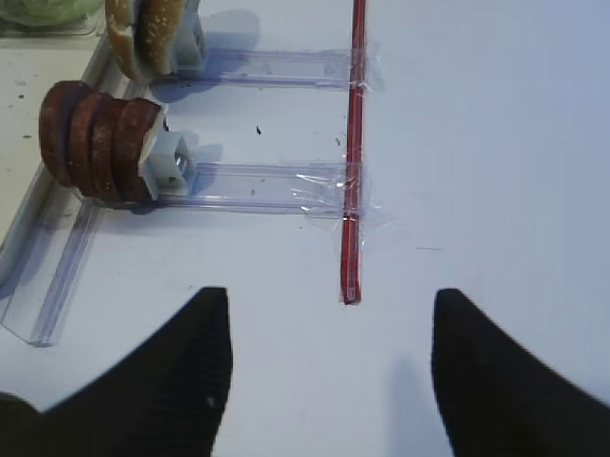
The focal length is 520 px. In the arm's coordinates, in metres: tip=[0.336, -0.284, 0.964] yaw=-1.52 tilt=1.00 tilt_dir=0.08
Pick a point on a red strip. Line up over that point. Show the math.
Red strip: at (354, 121)
Where the gripper would land: (346, 449)
Error right in the image ≈ 0.010 m
Error up in the image ≈ 0.212 m
Image right, in the arm's axes = (cos(yaw), sin(yaw)) = (cos(-1.52), sin(-1.52)) = (0.051, -0.999)
Image up, in the arm's axes = (-sin(yaw), cos(yaw)) = (0.999, 0.051)
Move = error right · image right + error up · image up = 0.010 · (0.051, -0.999) + 0.212 · (0.999, 0.051) = (0.212, 0.001) m
Goal = tip + move = (0.336, -0.284) + (0.212, 0.001) = (0.548, -0.283) m
Distance to move = √(0.212² + 0.001²) = 0.212 m
Already lined up (within 0.02 m)? 0.212 ≥ 0.02, so no
